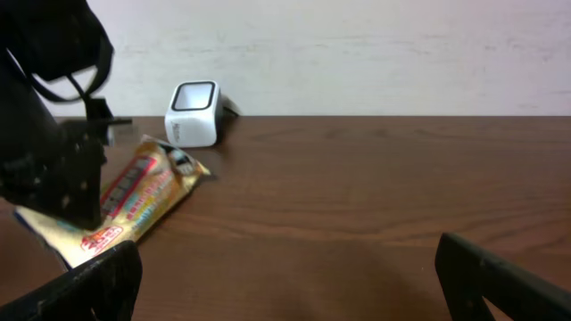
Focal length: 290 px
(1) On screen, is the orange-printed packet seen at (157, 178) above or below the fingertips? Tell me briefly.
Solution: The orange-printed packet seen at (157, 178) appears above the fingertips in the photo.
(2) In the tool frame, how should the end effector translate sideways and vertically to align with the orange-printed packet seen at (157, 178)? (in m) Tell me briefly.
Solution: Go 0.158m left and 0.100m down.
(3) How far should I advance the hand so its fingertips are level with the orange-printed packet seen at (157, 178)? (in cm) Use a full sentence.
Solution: The remaining forward travel before the fingers are even with the orange-printed packet seen at (157, 178) is 24.4cm.
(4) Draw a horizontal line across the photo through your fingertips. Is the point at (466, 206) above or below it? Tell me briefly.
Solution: In the photo, the point at (466, 206) is above the fingertips.
